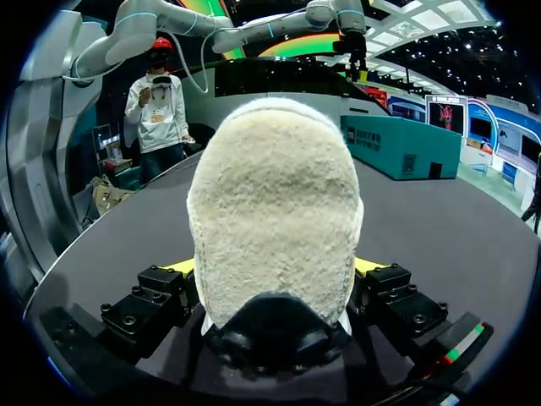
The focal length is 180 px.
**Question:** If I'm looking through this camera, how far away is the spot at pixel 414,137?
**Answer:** 11.4 in

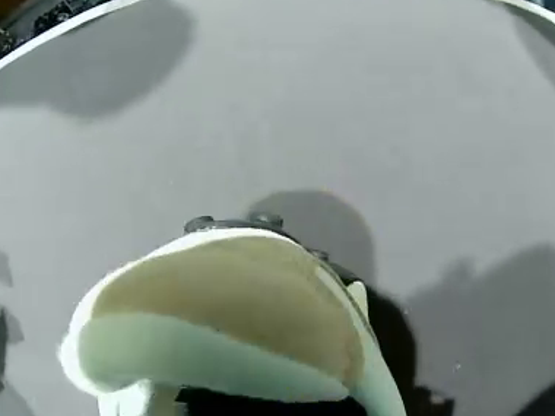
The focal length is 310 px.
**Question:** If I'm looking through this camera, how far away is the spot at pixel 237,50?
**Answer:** 7.6 in

